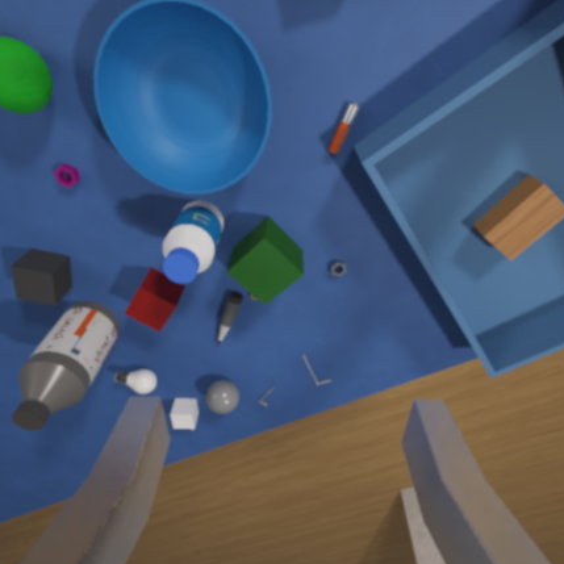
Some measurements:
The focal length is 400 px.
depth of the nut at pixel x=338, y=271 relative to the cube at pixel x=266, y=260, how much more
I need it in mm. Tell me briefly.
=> Roughly 65 mm.
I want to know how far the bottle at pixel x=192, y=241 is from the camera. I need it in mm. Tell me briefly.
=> Close to 371 mm.
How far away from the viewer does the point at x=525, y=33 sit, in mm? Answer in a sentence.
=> It's roughly 335 mm from the lens.
